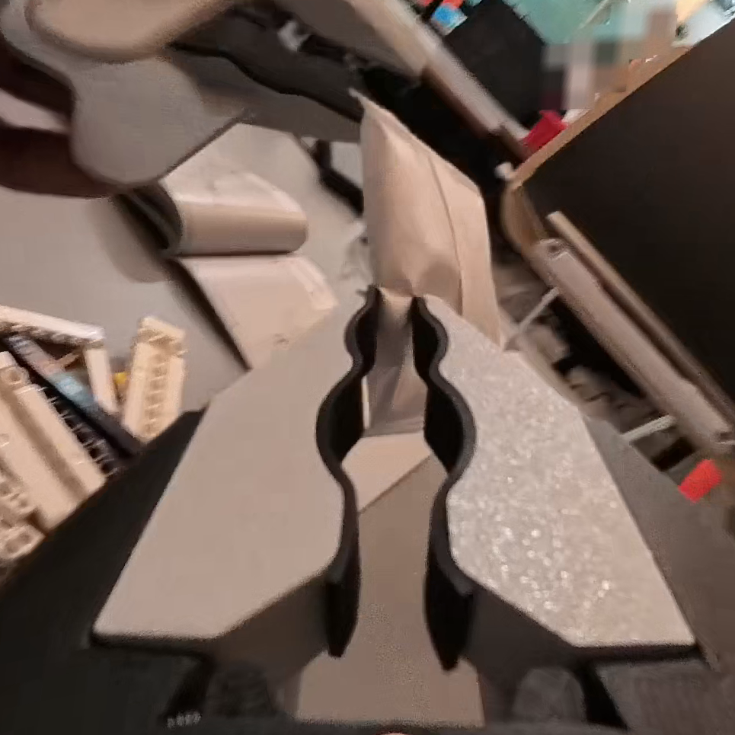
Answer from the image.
Operator: Let me know the depth of pixel (142, 260). (in mm) Digits only.
Robot: 363
Operator: Is it the case that pixel (640, 281) is closer to the camera than pixel (311, 645)? True or false?
Robot: False
Operator: Range to pixel (464, 337) in mm? Digits only.
Robot: 114
Operator: Estimate the distance between the camera and pixel (682, 85). (in mm) Digits only.
Robot: 484
Operator: How far off is pixel (26, 506) from whoever took this picture in mm? Digits only.
Robot: 226
